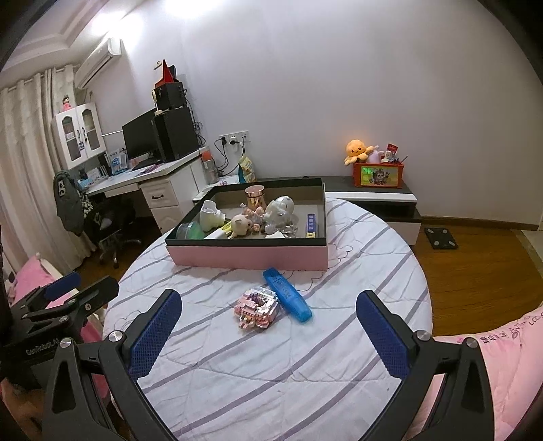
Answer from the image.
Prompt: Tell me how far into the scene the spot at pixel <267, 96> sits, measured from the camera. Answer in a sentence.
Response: Along the camera's viewing axis, the spot at pixel <267, 96> is 1.207 metres out.

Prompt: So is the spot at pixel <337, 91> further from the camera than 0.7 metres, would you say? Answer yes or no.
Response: Yes.

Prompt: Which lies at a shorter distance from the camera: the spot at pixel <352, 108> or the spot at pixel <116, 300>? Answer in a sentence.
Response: Of the spot at pixel <352, 108> and the spot at pixel <116, 300>, the lower depth value goes to the spot at pixel <116, 300>.

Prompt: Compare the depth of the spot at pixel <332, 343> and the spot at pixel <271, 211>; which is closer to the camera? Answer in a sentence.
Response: Of the spot at pixel <332, 343> and the spot at pixel <271, 211>, the lower depth value goes to the spot at pixel <332, 343>.

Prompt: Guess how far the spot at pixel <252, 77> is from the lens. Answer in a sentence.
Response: The distance between the camera and the spot at pixel <252, 77> comes out to 1.143 metres.

